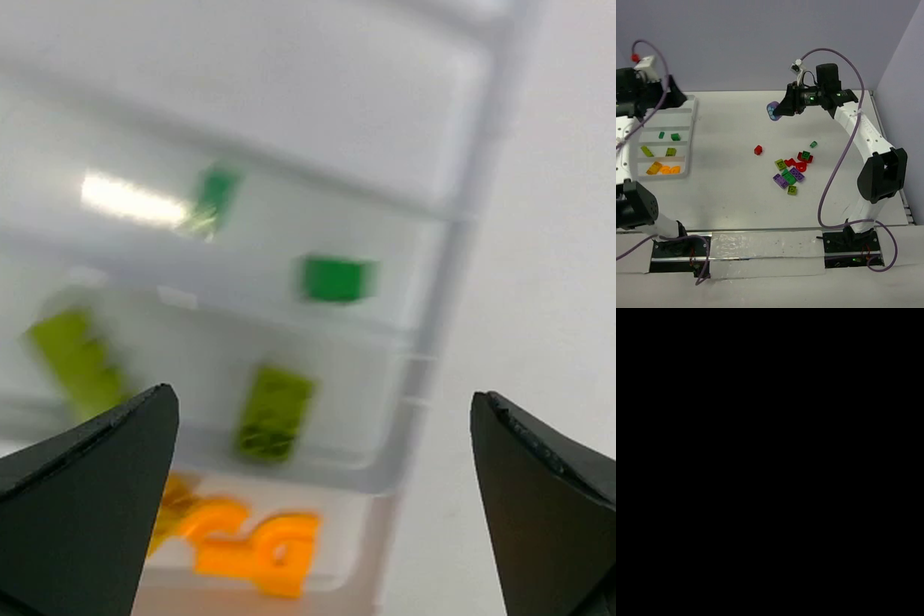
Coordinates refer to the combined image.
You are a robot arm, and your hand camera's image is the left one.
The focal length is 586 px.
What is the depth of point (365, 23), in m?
0.312
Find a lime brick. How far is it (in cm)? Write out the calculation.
Position in the image: (275, 411)
Edge pixels: (257, 461), (288, 370)
Size in pixels = √((288 − 257)² + (461 − 370)²) = 96 px
Real size ≈ 5.1 cm
Distance = focal length × real size / size in pixels = 586 × 5.1 / 96 = 31.1 cm
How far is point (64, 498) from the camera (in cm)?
9.3
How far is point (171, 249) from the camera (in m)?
0.296
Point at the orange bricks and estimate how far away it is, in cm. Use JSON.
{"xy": [250, 542], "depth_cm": 33.1}
